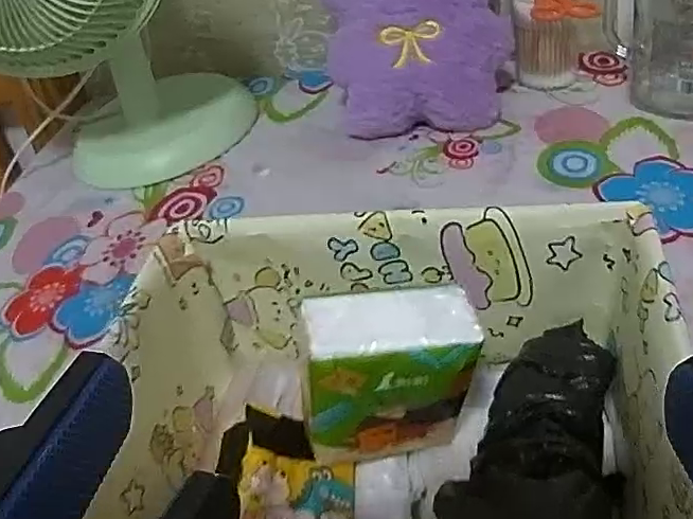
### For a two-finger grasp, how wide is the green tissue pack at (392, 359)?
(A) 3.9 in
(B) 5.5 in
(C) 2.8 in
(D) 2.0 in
D

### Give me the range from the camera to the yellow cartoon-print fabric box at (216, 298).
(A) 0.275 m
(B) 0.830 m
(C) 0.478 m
A

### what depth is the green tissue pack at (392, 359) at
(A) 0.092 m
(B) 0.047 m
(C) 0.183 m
C

